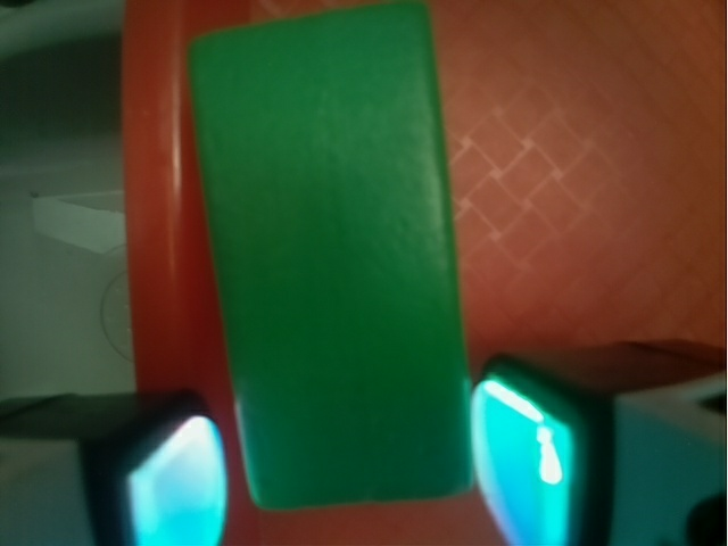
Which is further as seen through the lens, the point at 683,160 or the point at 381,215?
the point at 683,160

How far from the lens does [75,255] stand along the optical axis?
13.7cm

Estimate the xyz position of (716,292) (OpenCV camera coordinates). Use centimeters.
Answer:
(7.4, 0.3, 6.8)

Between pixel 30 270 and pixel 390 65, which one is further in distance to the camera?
pixel 30 270

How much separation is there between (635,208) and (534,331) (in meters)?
0.030

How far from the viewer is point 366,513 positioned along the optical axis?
74 mm

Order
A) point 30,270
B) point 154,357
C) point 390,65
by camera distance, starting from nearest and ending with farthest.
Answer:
point 390,65 < point 154,357 < point 30,270

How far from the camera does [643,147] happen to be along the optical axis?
0.218 ft

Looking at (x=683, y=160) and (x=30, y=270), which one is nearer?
(x=683, y=160)

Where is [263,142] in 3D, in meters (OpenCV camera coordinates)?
(-0.010, -0.016, 0.045)

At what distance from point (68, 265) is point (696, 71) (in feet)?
0.637

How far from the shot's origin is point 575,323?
7.0 cm

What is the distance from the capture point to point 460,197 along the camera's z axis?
0.226 feet

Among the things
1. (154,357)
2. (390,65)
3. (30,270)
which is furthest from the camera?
(30,270)

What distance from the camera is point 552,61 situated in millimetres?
66

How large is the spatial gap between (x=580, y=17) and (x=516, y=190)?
0.036 meters

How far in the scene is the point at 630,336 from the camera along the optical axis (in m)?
0.070

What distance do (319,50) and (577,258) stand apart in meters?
0.058

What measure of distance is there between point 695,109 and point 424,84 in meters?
0.065

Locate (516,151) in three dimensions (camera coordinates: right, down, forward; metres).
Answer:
(0.032, -0.023, 0.068)

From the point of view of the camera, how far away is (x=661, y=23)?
0.064 meters

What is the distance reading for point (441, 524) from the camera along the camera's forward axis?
2.89 inches

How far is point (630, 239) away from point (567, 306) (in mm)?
18
